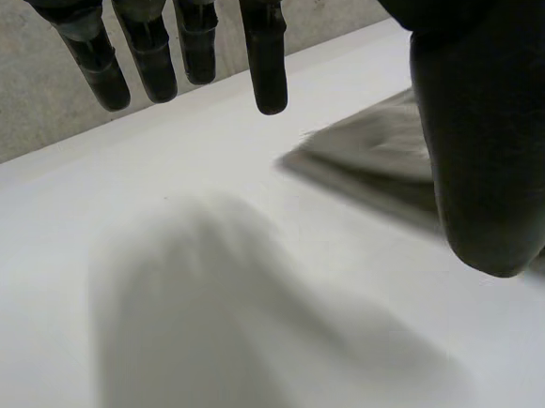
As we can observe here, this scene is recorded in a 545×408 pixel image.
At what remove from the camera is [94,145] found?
50.8 centimetres

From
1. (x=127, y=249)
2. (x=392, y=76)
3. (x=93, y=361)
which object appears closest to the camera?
(x=93, y=361)

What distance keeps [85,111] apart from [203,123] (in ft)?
0.72

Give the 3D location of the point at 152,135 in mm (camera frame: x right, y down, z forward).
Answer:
(-160, -91, 488)

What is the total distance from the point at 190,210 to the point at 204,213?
0.02 meters

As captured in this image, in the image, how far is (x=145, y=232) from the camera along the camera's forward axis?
11.99 inches

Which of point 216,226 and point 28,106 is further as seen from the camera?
point 28,106

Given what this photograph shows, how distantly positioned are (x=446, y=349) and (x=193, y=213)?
0.699 ft

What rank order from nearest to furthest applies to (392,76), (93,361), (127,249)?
1. (93,361)
2. (127,249)
3. (392,76)

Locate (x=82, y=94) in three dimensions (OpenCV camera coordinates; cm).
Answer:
(-29.3, -16.9, 55.9)

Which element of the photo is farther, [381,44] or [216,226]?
[381,44]

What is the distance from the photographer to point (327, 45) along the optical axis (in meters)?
0.70

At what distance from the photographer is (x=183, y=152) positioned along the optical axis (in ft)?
1.39

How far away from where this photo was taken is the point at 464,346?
17.6 centimetres

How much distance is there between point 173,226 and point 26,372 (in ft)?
0.45

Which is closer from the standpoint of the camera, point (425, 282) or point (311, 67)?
point (425, 282)

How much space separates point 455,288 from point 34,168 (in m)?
0.51

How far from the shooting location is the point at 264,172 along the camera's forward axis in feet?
1.14

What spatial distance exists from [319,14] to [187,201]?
1.796 feet

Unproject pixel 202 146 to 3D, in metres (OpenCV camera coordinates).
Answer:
(-0.081, -0.066, 0.425)

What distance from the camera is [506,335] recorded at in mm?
177

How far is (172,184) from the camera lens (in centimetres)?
36.4

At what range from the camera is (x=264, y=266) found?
24.5 cm
